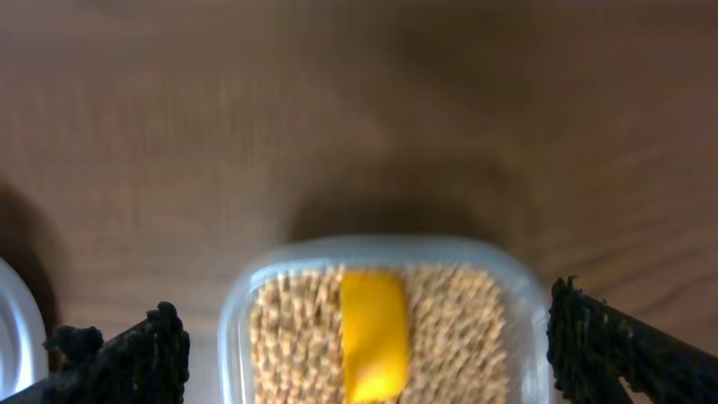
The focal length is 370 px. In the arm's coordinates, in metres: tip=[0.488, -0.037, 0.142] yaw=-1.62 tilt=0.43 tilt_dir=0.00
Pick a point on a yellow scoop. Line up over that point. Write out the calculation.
Yellow scoop: pixel (373, 330)
Where the gripper would land: (360, 270)
Error right in the picture ≈ 0.006 m
Error up in the picture ≈ -0.024 m
Picture right, in the arm's axes = (cos(yaw), sin(yaw)) = (cos(-1.62), sin(-1.62)) = (-0.049, -0.999)
Picture up, in the arm's axes = (-sin(yaw), cos(yaw)) = (0.999, -0.049)
Move = error right × picture right + error up × picture up = 0.006 × (-0.049, -0.999) + (-0.024) × (0.999, -0.049) = (-0.024, -0.005) m
Target = tip + move = (0.488, -0.037) + (-0.024, -0.005) = (0.464, -0.042) m
Distance to move = √((-0.024)² + (-0.005)²) = 0.025 m
Lined up before the move (within 0.02 m)? 0.025 ≥ 0.02, so no
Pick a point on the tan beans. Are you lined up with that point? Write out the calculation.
Tan beans: pixel (293, 338)
Where the gripper would land: (360, 270)
Error right in the picture ≈ -0.034 m
Error up in the picture ≈ -0.036 m
Picture right, in the arm's axes = (cos(yaw), sin(yaw)) = (cos(-1.62), sin(-1.62)) = (-0.049, -0.999)
Picture up, in the arm's axes = (-sin(yaw), cos(yaw)) = (0.999, -0.049)
Move = error right × picture right + error up × picture up = -0.034 × (-0.049, -0.999) + (-0.036) × (0.999, -0.049) = (-0.034, 0.036) m
Target = tip + move = (0.488, -0.037) + (-0.034, 0.036) = (0.454, -0.001) m
Distance to move = √((-0.034)² + 0.036²) = 0.050 m
Lined up (within 0.02 m)? 0.050 ≥ 0.02, so no
